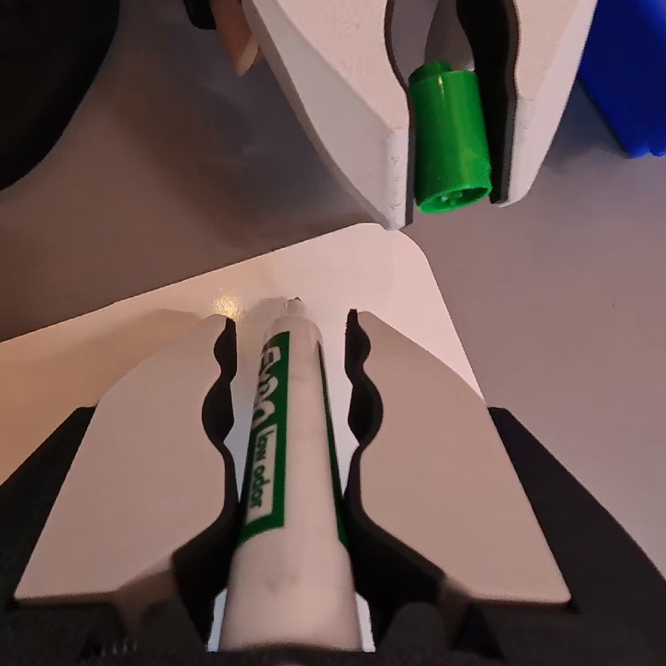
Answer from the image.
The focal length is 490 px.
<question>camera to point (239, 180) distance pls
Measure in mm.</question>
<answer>178 millimetres from the camera.</answer>
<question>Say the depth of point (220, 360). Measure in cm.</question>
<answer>Roughly 11.1 centimetres.</answer>
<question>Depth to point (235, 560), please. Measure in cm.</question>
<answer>Roughly 6.8 centimetres from the viewpoint.</answer>
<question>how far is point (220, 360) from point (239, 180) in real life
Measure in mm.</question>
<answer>Roughly 91 millimetres in a straight line.</answer>
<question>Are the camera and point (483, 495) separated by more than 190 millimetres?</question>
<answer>No</answer>
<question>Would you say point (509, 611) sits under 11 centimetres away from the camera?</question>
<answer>Yes</answer>
